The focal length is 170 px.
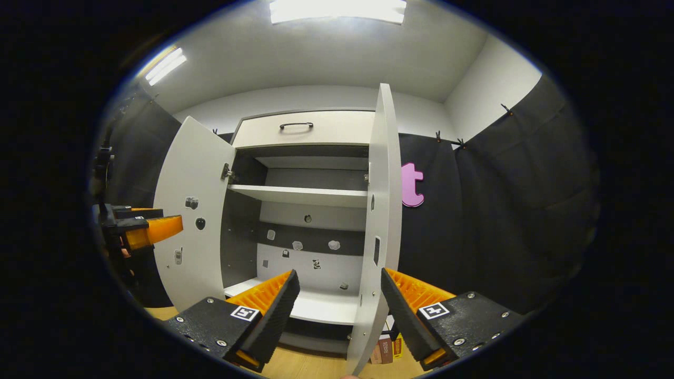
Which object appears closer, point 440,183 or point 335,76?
point 440,183

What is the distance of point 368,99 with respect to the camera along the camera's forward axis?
160.9 cm

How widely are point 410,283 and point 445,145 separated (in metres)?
1.116

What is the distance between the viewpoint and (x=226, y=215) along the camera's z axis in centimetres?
47.6

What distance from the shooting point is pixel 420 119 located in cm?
155.6

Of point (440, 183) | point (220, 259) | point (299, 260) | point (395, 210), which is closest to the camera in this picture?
point (395, 210)

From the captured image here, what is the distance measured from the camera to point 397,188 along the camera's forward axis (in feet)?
0.528

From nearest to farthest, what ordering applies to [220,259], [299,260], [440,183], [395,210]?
[395,210] → [220,259] → [299,260] → [440,183]

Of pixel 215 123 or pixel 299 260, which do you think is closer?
pixel 299 260

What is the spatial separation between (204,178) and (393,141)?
47.1cm

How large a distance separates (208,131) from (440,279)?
120.2cm

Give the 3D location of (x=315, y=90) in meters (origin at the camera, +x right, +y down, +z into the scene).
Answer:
(-0.278, -1.453, 1.703)

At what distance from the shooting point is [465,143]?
82.2cm

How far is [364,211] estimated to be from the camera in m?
0.662

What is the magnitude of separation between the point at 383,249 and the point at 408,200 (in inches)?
28.96

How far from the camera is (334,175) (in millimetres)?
676

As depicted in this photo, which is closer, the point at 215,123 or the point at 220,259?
the point at 220,259

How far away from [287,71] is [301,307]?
7.755 feet

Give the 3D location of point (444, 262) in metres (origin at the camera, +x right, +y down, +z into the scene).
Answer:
(0.558, 0.414, 0.685)

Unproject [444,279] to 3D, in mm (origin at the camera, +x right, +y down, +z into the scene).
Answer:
(569, 519, 652)

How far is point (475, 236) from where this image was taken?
637 millimetres

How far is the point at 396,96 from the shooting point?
1687 millimetres

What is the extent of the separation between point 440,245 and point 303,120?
89.8 centimetres
